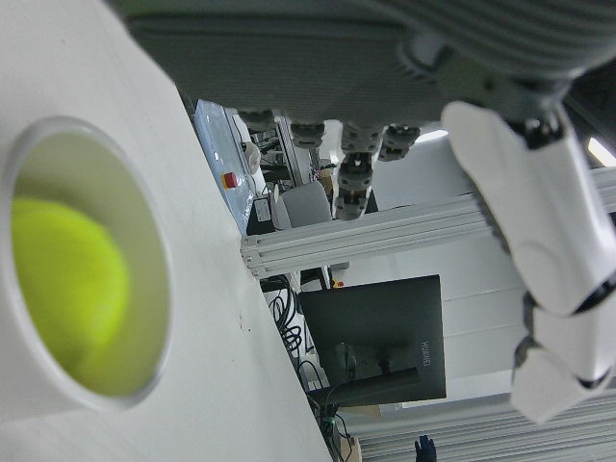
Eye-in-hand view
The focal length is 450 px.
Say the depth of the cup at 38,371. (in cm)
11.6

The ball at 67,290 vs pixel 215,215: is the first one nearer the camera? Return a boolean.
true

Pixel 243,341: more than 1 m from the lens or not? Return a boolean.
false

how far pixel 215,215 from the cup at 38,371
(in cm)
45.1

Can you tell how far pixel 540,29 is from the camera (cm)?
6.2

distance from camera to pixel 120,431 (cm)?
28.4

